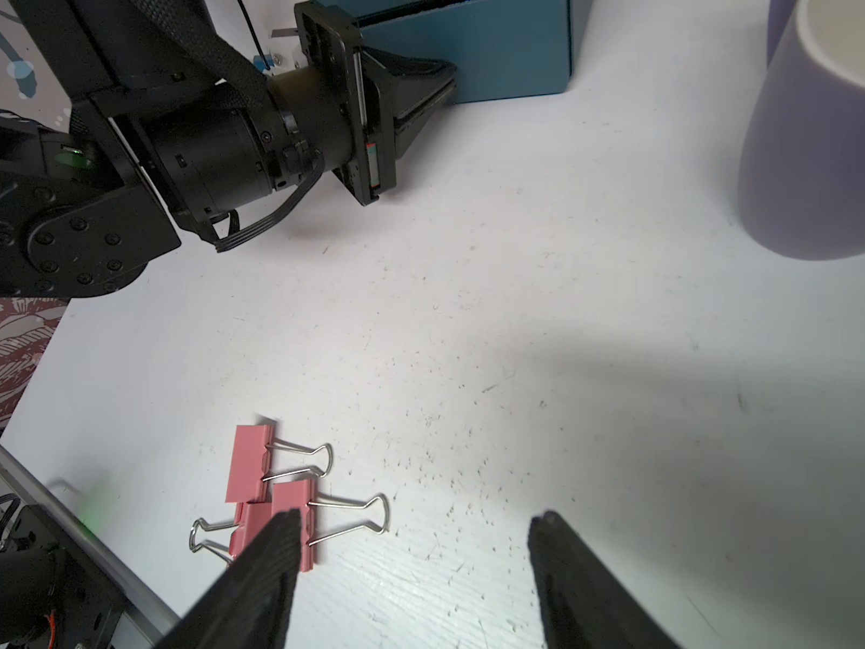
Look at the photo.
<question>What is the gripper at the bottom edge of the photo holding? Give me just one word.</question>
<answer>Nothing</answer>
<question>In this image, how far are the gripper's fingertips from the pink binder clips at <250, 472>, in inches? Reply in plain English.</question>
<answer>approx 8.5 in</answer>
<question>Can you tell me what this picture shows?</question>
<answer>A black robot arm reaches over a scuffed white tabletop with pink binder clips, a blue box-like object and a purple cup-like container, while two dark gripper fingers show at the bottom edge.</answer>
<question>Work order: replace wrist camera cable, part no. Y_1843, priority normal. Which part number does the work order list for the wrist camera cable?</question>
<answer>The work order lists part number Y_1843.</answer>
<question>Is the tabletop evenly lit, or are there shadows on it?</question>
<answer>It's not even; a soft shadow darkens the right side of the tabletop.</answer>
